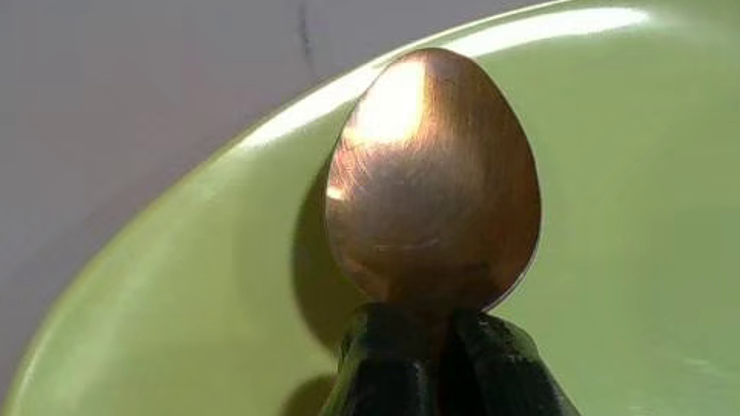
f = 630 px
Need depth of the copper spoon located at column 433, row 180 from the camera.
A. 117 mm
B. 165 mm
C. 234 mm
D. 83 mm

A.

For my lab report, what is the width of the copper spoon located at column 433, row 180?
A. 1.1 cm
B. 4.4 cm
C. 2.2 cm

B.

